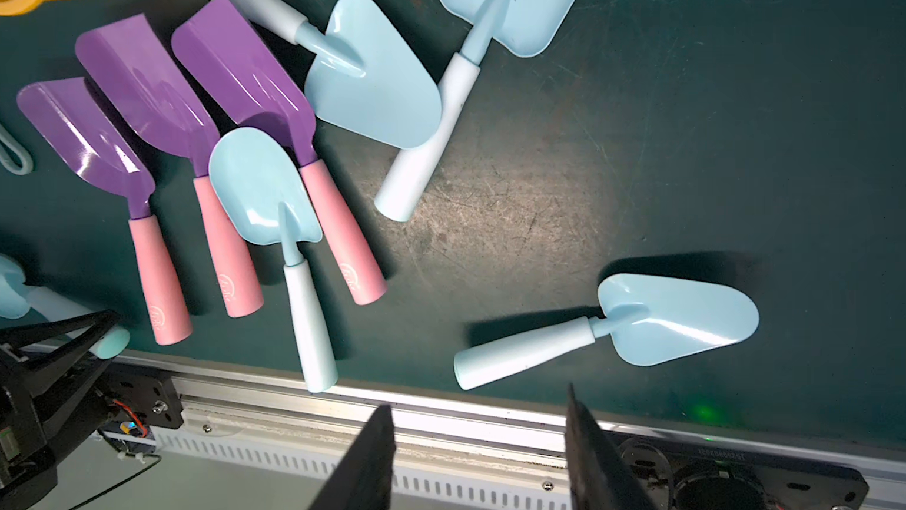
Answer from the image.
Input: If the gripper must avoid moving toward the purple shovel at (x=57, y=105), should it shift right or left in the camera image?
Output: right
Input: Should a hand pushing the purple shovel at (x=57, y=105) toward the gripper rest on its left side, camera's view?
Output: yes
